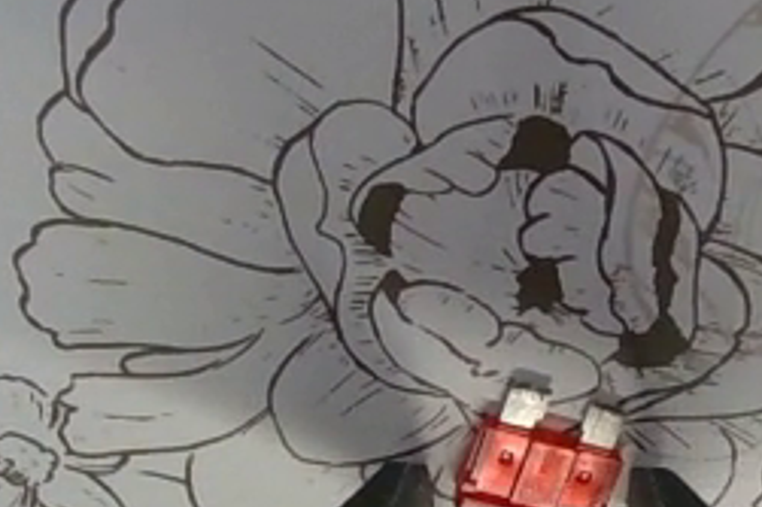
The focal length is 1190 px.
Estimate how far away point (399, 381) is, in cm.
14.4
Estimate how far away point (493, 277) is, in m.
0.137
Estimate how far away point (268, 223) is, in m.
0.132
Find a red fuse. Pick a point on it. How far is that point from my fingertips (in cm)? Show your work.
Where the fingertips would meet: pixel (488, 487), depth ~ 15.0 cm
Red fuse: pixel (541, 475), depth ~ 14.9 cm
Ahead = object depth - fingertip depth = 14.9 - 15.0 = -0.1 cm
Right of the fingertips ~ 0.7 cm
Down from the fingertips ~ -0.2 cm
Total distance = sqrt(ahead**2 + right**2 + down**2) = sqrt((-0.1)**2 + 0.7**2 + (-0.2)**2) = 0.7 cm
